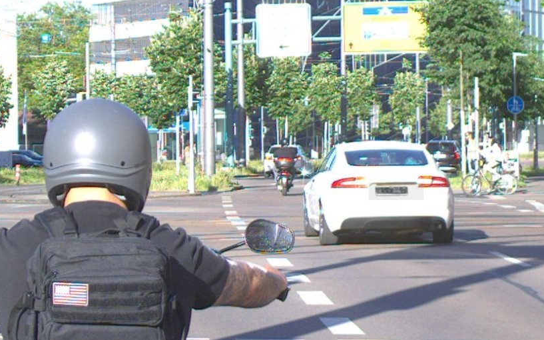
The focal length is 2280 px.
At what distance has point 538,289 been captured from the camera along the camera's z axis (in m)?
22.9

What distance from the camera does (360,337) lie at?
57.6 ft

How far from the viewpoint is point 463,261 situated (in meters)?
27.7

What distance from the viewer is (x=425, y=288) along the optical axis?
2259 centimetres

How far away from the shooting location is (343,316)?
64.0 ft

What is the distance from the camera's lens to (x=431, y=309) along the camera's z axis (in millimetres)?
20371

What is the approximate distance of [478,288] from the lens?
22.9 metres

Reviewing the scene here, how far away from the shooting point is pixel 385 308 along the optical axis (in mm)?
20287

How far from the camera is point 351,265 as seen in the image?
2660 centimetres
